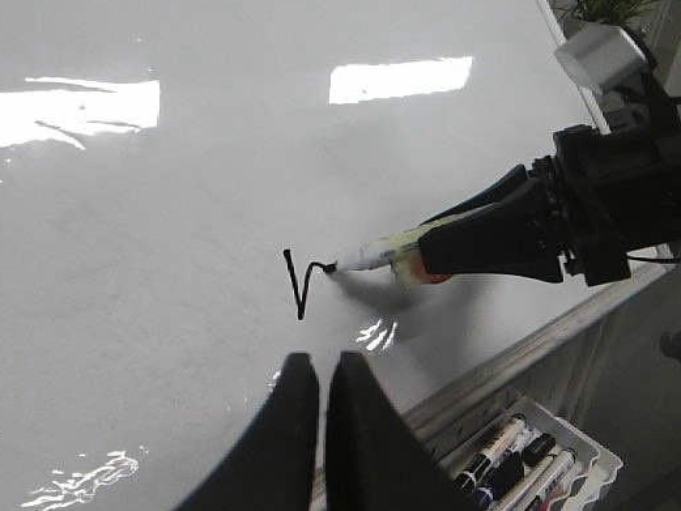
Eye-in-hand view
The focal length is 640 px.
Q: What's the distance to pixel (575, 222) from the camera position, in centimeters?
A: 32.4 cm
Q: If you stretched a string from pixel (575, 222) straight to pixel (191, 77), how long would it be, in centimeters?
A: 21.8 cm
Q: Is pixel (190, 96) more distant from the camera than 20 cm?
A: Yes
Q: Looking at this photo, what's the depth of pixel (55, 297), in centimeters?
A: 27.3 cm
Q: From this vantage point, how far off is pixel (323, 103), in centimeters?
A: 41.5 cm
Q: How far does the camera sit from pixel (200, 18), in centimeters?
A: 36.7 cm
